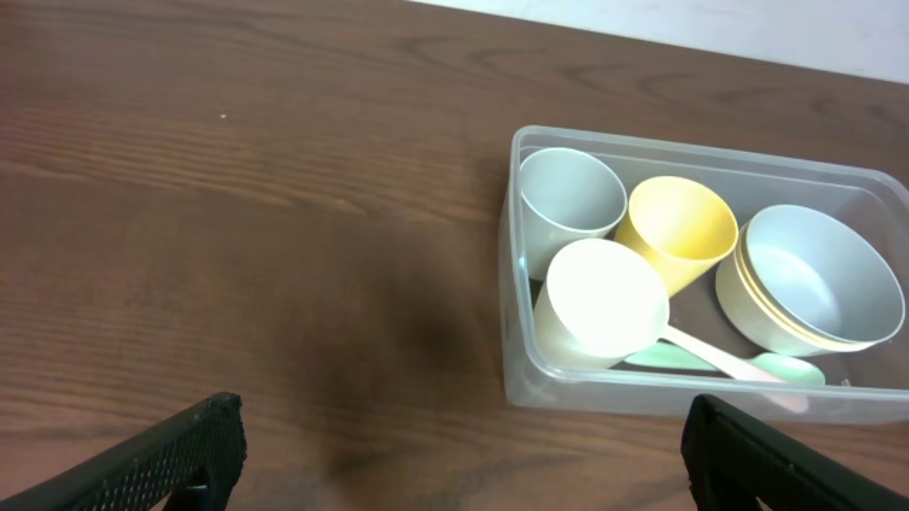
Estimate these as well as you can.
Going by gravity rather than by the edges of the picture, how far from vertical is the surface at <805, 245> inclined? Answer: Approximately 11°
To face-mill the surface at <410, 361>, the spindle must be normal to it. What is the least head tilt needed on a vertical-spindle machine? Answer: Approximately 0°
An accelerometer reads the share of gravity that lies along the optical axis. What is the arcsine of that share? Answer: Approximately 56°
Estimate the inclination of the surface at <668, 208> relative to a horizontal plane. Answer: Approximately 53°
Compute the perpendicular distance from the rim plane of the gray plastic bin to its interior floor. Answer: Approximately 0.098 m
